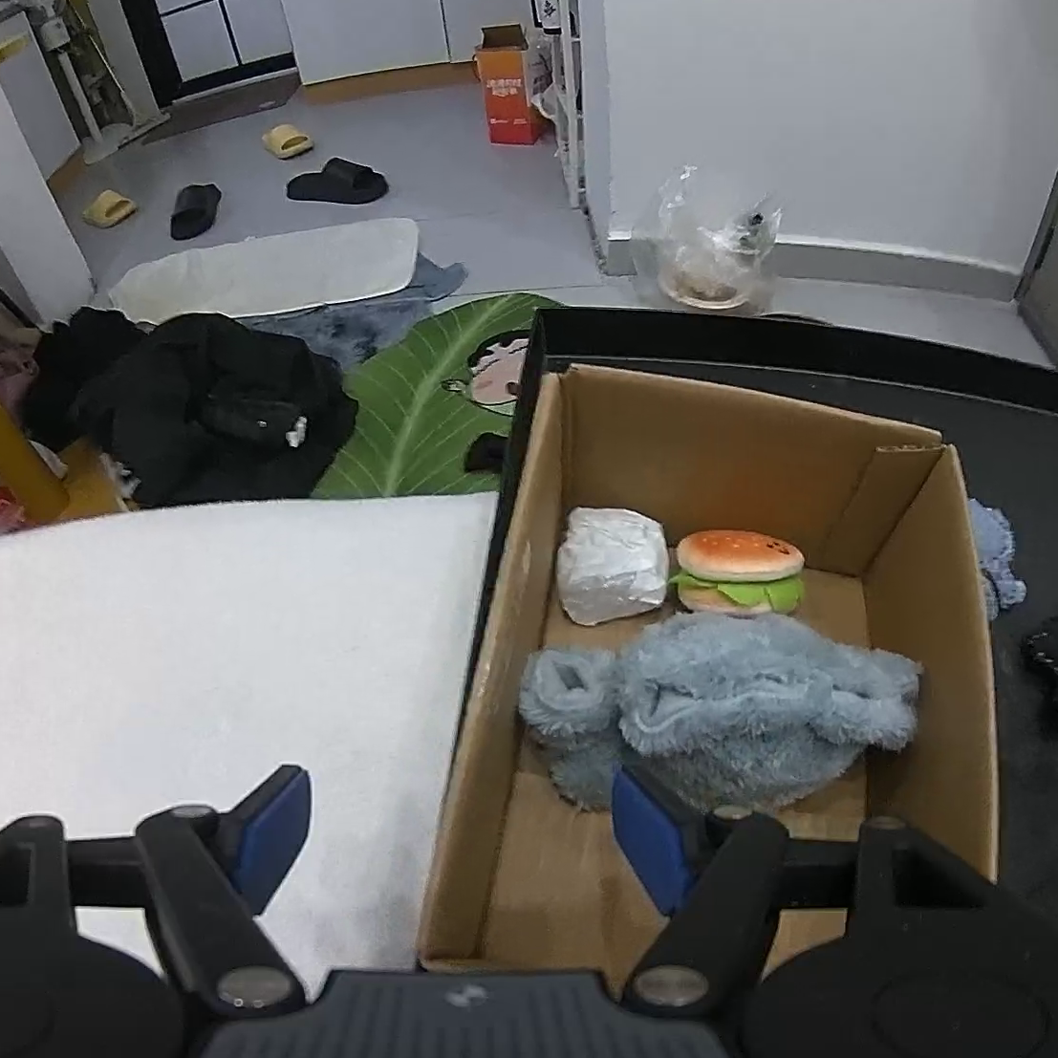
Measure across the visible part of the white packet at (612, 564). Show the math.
Physical span ≈ 4.3 cm
Endpoints: (611, 621), (614, 508)
Span in the image = sqrt((614 - 611)^2 + (621 - 508)^2) = 113 px
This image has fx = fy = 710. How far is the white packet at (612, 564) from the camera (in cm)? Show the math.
Distance = focal length * physical span / span in the image = 710 * 4.3 / 113 = 27.0 cm
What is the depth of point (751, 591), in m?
0.23
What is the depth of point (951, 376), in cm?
30.4
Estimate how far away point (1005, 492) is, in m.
0.28
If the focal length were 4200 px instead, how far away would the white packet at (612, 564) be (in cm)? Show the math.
Distance = focal length * physical span / span in the image = 4200 * 4.3 / 113 = 159.8 cm
